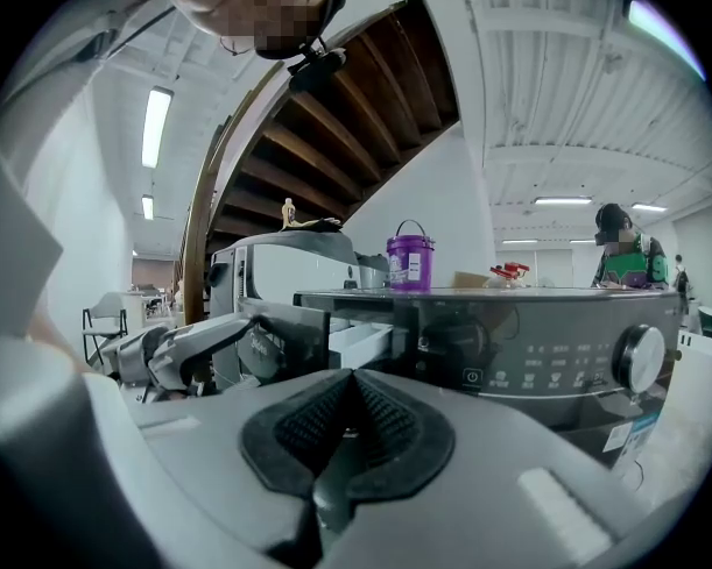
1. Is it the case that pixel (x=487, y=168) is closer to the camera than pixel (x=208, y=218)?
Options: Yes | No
No
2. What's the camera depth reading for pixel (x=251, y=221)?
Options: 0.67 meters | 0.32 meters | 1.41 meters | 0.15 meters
1.41 meters
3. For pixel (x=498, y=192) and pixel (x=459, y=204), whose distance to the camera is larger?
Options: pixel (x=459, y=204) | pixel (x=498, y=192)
pixel (x=498, y=192)
